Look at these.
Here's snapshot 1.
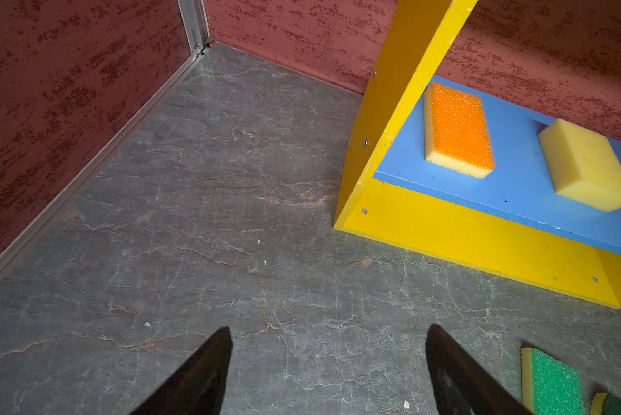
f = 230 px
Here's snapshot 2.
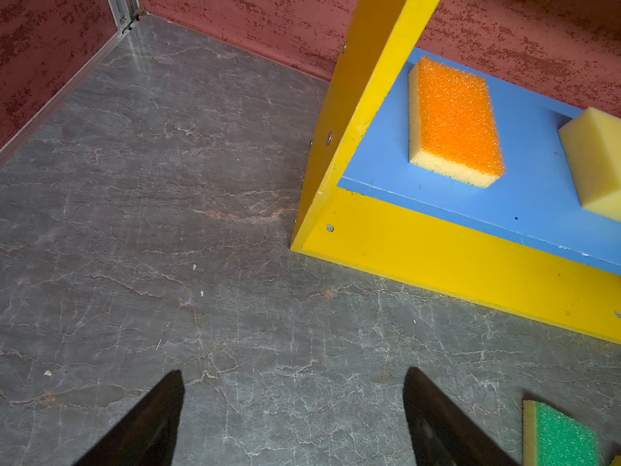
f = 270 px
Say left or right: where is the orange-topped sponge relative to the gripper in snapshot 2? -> Right
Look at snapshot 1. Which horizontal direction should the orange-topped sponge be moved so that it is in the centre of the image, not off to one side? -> Left
